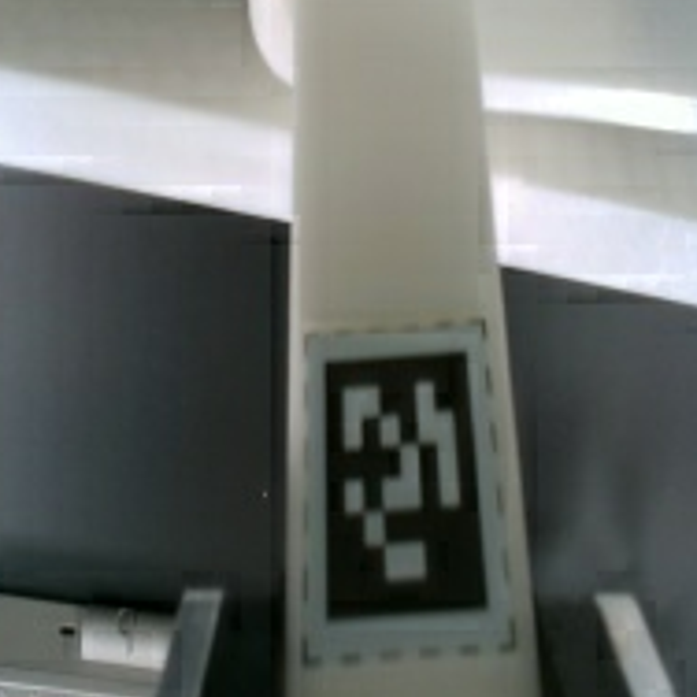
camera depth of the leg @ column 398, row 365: 82mm
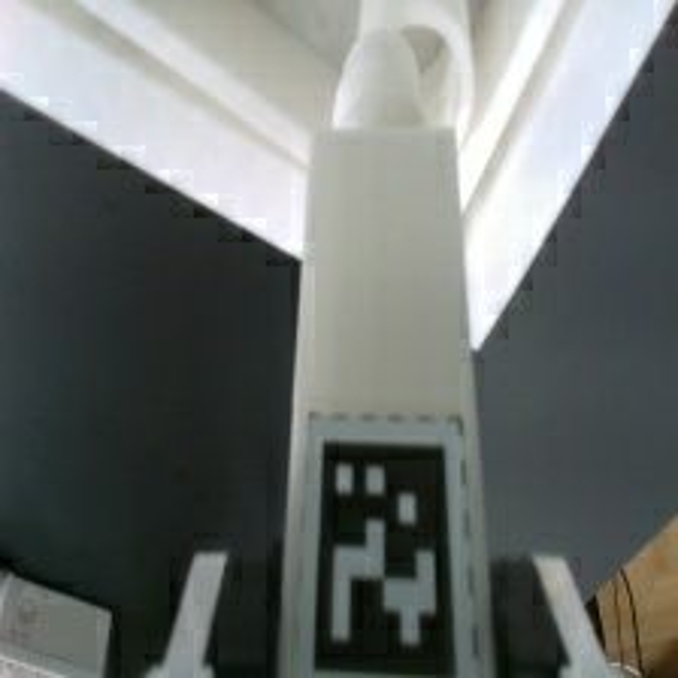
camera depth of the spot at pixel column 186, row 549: 315mm
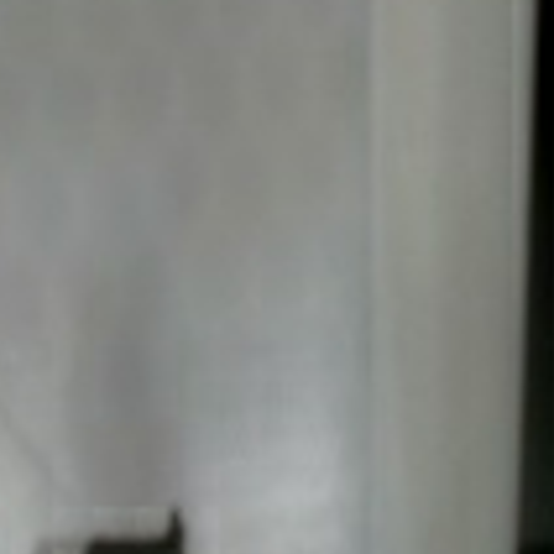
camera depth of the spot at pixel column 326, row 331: 78mm
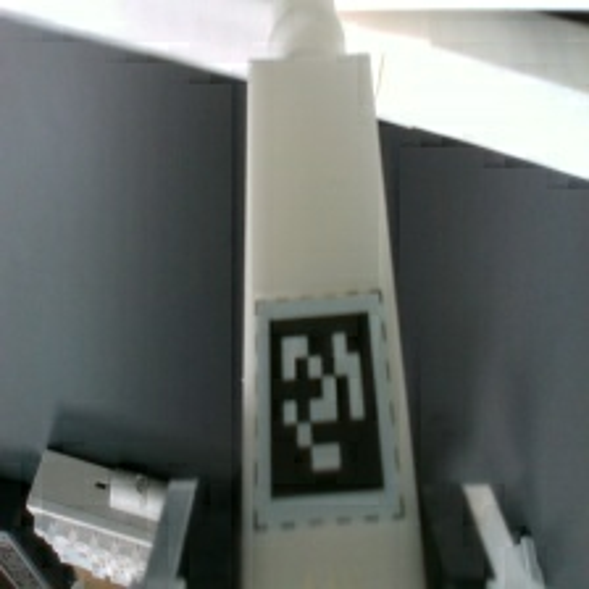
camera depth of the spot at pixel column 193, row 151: 226mm
